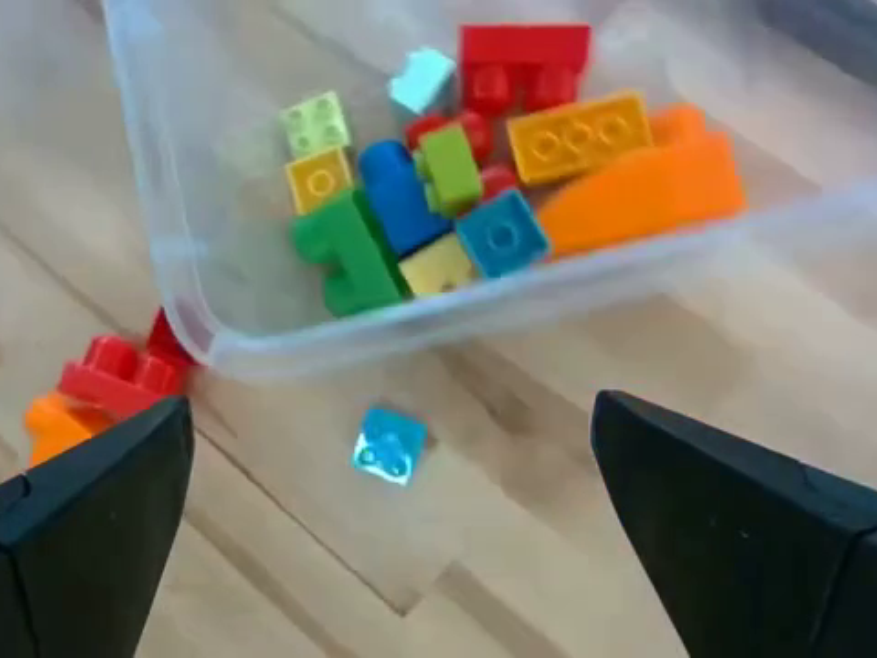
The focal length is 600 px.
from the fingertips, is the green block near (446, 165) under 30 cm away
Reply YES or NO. YES.
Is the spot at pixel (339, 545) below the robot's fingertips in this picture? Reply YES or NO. YES.
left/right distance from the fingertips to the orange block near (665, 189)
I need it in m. Right: 0.135 m.
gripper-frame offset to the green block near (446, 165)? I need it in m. Right: 0.031 m, up: 0.031 m, forward: 0.175 m.
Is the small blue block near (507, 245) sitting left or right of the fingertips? Right.
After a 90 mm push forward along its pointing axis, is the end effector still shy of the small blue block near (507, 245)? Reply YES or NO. YES.
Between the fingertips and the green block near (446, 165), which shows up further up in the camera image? The green block near (446, 165).
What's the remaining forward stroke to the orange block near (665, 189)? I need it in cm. ~18.5 cm.
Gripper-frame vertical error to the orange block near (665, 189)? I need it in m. Up: 0.020 m.
